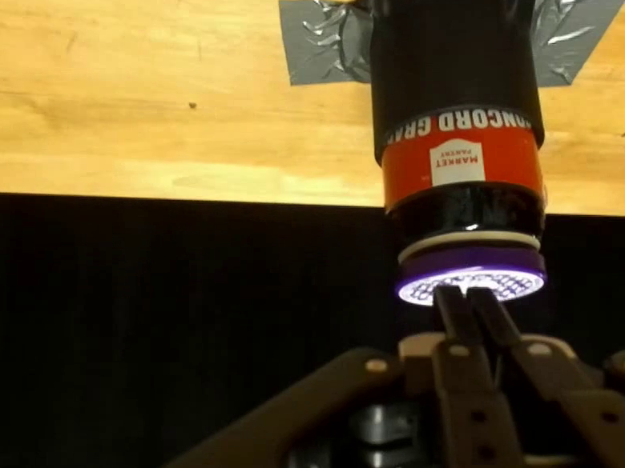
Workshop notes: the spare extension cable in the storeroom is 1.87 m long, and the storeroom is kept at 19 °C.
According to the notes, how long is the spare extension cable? The spare extension cable is 1.87 m long.
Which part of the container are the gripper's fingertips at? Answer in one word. Lid
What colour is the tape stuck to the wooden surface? Silver-grey
what is distance of the wooden table at (84, 112) to the camera
(Unit: inches) Approx. 14.7 inches.
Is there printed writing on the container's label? Yes, there is.
Let me know the depth of the jar at (463, 207). (Unit: inches) Approx. 9.0 inches.
